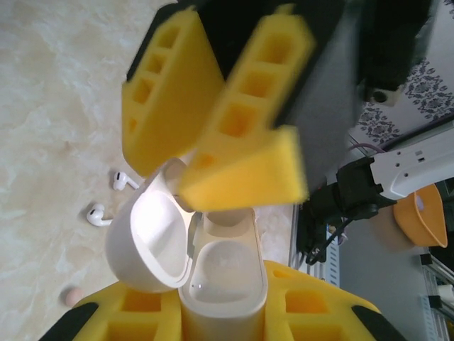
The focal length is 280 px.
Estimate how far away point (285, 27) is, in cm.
7.9
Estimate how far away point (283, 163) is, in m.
0.074
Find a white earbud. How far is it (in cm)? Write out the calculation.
Pixel: (95, 216)
Opposite edges: (92, 207), (102, 225)
Span in the image = √((102 − 92)² + (225 − 207)²) = 21 px
True span ≈ 2.2 cm
Depth = focal length × true span / span in the image = 280 × 2.2 / 21 = 29.3 cm
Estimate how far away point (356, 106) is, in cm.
9.2
